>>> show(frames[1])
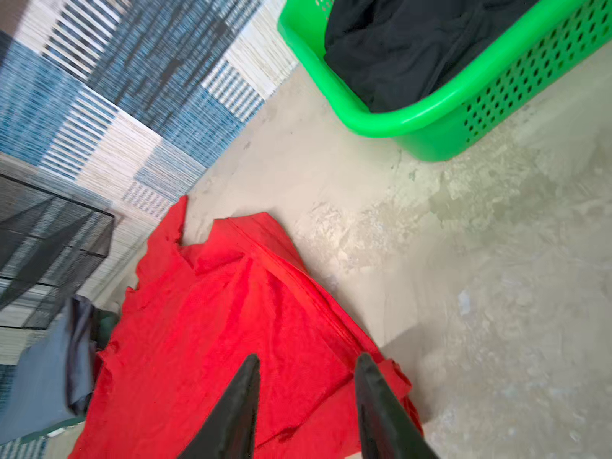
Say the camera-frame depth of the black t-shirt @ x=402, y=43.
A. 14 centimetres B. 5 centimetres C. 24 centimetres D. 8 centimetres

C.

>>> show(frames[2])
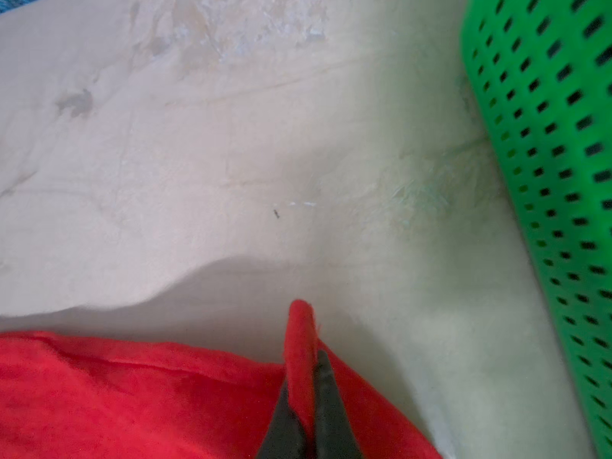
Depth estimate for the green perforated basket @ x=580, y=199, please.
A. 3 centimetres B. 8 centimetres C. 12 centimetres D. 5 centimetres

B.

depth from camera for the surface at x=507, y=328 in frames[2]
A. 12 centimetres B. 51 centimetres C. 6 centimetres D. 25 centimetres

A.

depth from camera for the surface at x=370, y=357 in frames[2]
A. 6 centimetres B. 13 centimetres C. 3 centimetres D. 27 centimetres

B.

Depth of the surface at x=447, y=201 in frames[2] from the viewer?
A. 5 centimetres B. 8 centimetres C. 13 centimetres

C.

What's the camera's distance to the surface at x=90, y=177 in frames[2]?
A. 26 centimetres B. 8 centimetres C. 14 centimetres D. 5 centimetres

C.

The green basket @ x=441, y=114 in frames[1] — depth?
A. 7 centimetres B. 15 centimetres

B.

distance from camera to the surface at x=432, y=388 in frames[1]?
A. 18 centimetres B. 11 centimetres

A.

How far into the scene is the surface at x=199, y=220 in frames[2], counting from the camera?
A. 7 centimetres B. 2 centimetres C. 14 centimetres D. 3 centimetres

C.

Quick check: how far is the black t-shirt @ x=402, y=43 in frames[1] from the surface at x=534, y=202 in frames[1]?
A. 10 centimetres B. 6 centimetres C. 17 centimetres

C.

